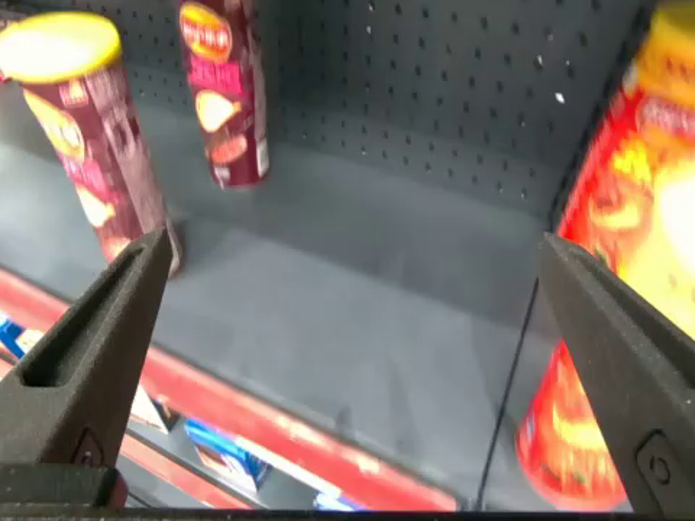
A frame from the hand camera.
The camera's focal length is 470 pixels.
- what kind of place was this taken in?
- Store-style shelving
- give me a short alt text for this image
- Robot gripper facing snack tubes on a shelf
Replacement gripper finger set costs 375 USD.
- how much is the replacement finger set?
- 375 USD
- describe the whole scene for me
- A two-jaw gripper is open in front of a mostly empty dark shelf with a perforated back panel. Two maroon snack tubes stand at the upper left, and a bright red and yellow one is at the right. Below the shelf's red front edge, some blue packaging is visible on a lower level.
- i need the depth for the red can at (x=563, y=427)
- 26.4 cm
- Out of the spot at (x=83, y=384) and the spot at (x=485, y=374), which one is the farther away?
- the spot at (x=485, y=374)
